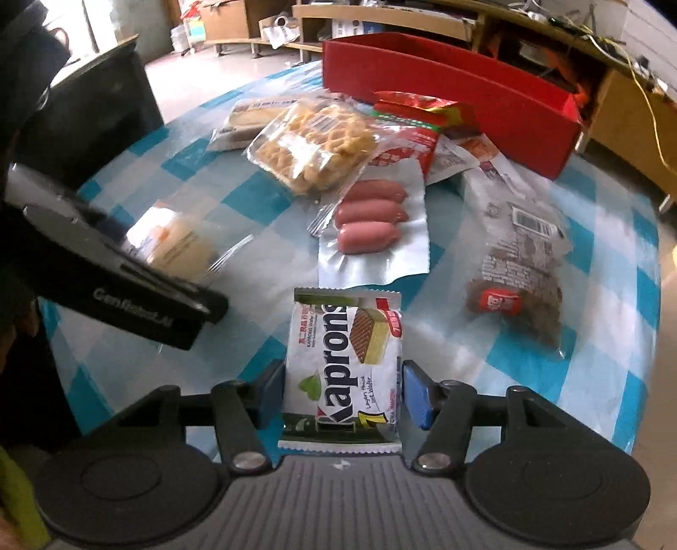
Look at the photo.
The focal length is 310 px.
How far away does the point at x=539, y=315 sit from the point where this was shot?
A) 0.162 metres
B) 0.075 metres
A
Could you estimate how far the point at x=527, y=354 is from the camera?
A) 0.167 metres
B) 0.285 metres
A
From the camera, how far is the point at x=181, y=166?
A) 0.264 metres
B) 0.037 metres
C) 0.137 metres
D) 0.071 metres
A
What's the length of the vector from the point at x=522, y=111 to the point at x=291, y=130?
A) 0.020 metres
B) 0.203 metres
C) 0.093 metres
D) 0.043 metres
B
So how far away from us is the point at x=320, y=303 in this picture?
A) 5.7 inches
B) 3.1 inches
A
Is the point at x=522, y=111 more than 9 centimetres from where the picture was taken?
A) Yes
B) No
A
